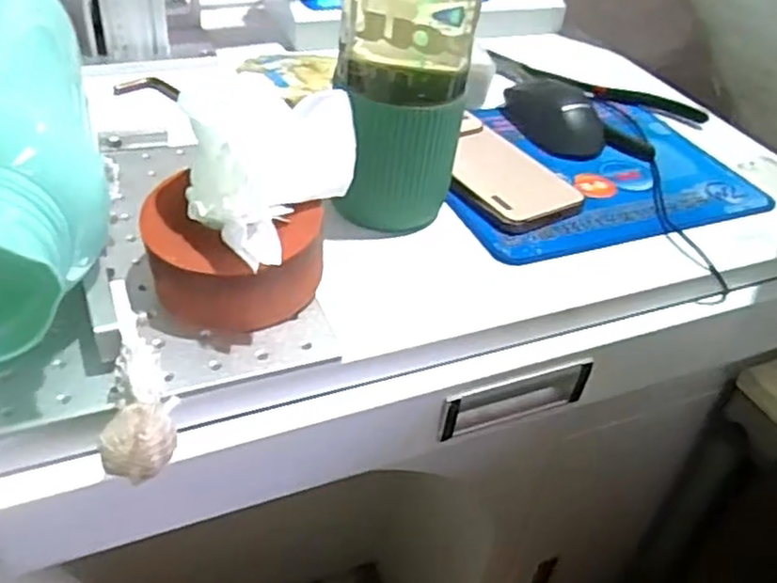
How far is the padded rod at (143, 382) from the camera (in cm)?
35.3
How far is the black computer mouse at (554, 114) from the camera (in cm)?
62.9
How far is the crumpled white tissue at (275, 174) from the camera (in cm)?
39.8
